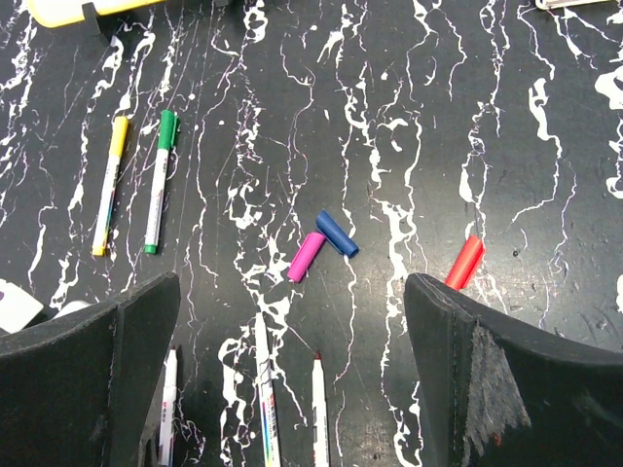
From the camera's view, which way should the red cap at (464, 263) be slid if it is meant to get closer to the blue cap at (336, 233) sideways: left or right? -> Left.
From the camera's view, can you rule out the red cap at (464, 263) being to the left of the magenta cap at (306, 256)? -> Yes.
